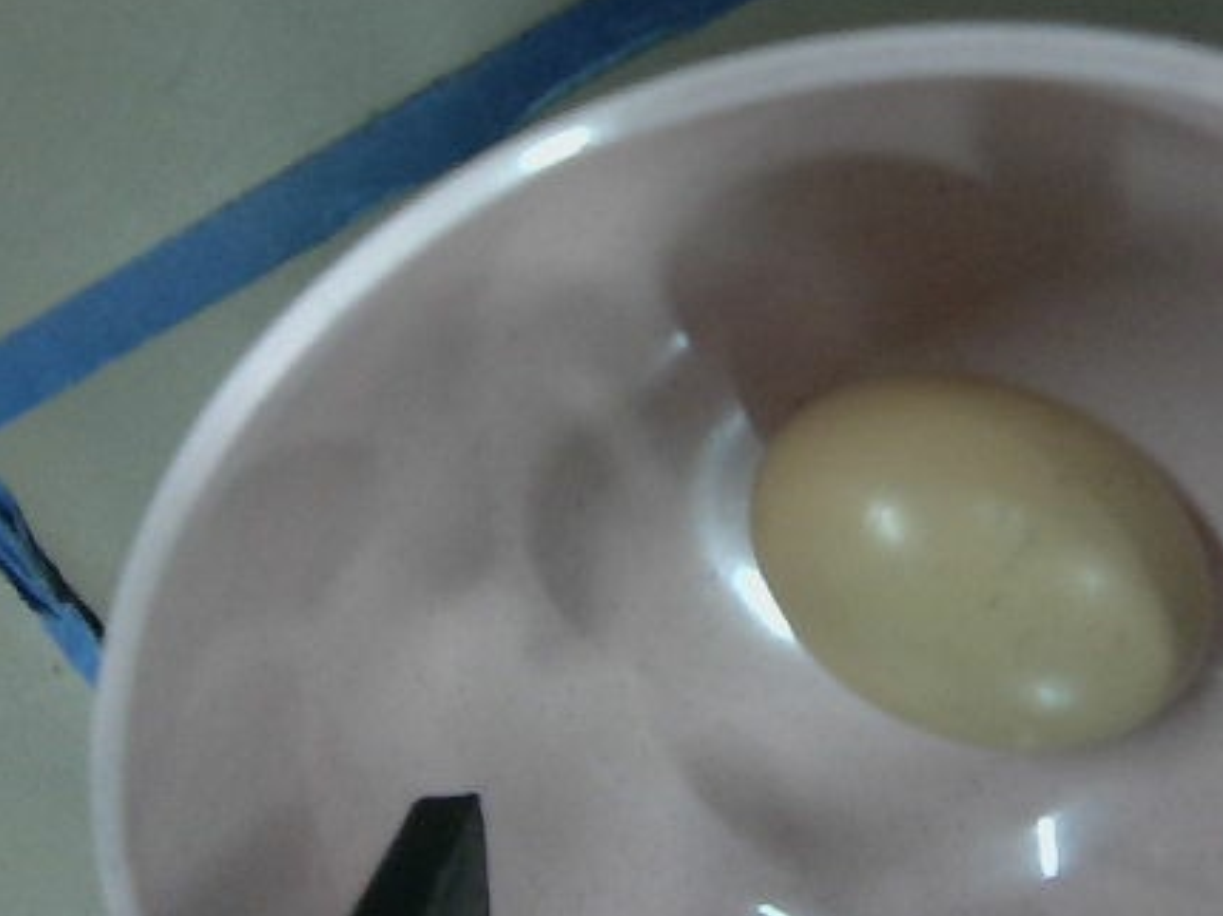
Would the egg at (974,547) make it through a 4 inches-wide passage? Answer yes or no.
yes
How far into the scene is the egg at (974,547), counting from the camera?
0.157 meters
